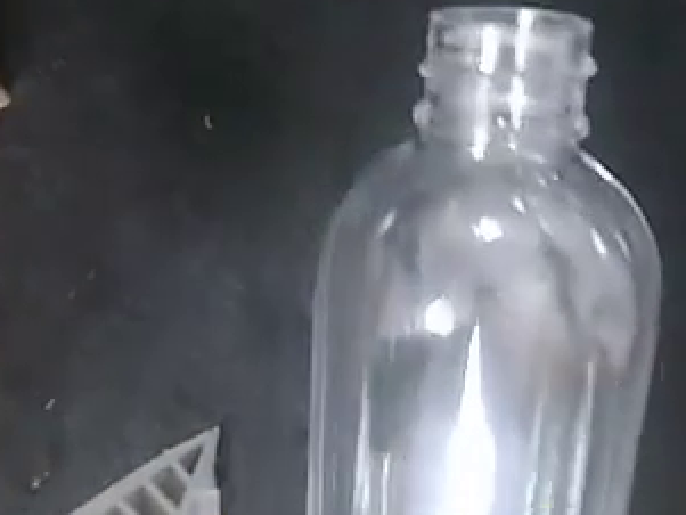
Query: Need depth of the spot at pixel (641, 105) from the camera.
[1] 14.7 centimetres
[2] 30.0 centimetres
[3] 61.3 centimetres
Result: 1
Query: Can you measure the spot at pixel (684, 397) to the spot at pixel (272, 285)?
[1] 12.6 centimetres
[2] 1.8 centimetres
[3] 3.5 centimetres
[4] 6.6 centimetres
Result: 4
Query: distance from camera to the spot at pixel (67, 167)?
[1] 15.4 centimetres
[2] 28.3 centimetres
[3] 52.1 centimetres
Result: 1
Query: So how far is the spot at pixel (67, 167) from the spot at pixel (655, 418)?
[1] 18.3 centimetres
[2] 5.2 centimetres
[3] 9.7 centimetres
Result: 3
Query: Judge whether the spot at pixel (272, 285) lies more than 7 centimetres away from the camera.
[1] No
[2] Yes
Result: 2
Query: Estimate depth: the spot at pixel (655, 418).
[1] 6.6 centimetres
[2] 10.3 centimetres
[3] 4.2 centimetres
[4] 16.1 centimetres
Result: 4
